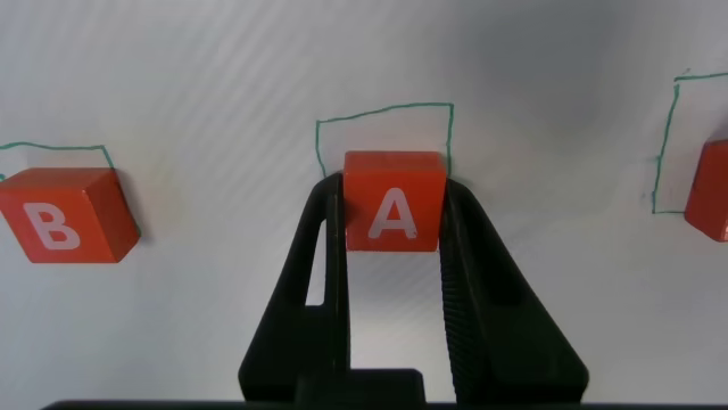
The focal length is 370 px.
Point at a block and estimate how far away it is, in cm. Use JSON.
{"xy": [64, 210], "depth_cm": 11.3}
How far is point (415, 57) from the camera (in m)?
0.103
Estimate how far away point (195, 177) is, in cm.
12.2
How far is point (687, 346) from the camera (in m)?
0.159
